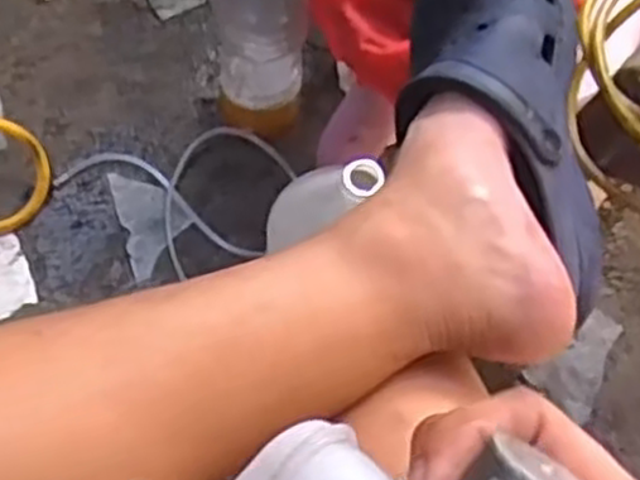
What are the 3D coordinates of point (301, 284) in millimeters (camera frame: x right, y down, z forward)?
(-10, 23, 466)

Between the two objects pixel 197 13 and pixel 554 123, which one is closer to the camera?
pixel 554 123

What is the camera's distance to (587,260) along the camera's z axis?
0.541m

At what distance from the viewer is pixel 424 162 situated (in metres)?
0.517

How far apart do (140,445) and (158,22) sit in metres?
0.907

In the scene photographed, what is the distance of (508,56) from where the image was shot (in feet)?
1.850

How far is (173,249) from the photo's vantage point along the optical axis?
1095 mm

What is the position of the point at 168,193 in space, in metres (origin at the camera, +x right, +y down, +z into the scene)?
(-0.189, -0.057, 1.114)

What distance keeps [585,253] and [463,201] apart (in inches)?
3.49

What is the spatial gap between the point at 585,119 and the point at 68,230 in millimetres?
613

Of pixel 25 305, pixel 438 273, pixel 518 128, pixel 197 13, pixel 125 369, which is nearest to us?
pixel 125 369

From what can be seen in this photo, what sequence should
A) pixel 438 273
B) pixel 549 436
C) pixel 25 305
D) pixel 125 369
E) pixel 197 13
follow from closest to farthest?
pixel 549 436 < pixel 125 369 < pixel 438 273 < pixel 25 305 < pixel 197 13

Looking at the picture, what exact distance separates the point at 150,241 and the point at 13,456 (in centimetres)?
70.1

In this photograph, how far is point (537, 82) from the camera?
22.14 inches

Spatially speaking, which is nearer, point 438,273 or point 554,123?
point 438,273

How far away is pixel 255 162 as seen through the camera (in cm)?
114.0

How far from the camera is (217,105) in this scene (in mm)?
1166

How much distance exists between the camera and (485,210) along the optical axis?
1.648ft

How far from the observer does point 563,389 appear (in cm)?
107.3

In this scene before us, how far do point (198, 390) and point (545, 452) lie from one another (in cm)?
22.0

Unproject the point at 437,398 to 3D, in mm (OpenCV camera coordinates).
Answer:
(63, 86, 501)

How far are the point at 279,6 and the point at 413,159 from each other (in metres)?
0.484

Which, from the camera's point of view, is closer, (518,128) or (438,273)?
(438,273)
